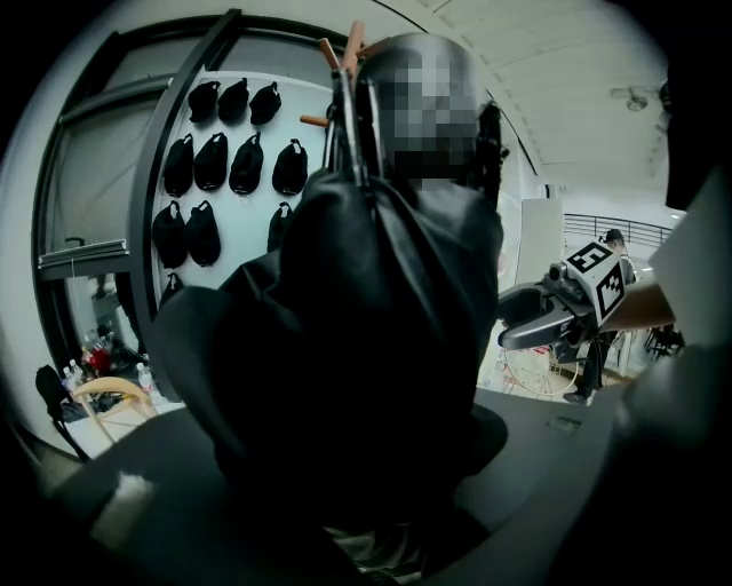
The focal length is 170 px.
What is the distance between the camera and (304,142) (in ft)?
2.122

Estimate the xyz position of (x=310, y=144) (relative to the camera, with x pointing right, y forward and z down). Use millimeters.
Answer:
(-272, 663, -712)

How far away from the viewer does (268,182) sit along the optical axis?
2.055 ft

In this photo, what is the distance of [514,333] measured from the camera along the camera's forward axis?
0.519ft

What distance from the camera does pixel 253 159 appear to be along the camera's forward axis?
514 mm

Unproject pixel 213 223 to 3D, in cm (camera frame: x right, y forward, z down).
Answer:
(-60.7, 52.2, -26.9)

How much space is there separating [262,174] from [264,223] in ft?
0.739

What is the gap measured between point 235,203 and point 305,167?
0.343 meters

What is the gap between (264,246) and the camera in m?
0.689

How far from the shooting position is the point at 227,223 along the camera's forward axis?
0.586 meters

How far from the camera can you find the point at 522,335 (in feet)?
0.508

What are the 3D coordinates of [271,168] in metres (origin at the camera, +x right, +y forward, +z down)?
(-0.424, 0.616, -0.549)

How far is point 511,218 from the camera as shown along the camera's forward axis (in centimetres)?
41.1

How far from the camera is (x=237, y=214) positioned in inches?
23.60
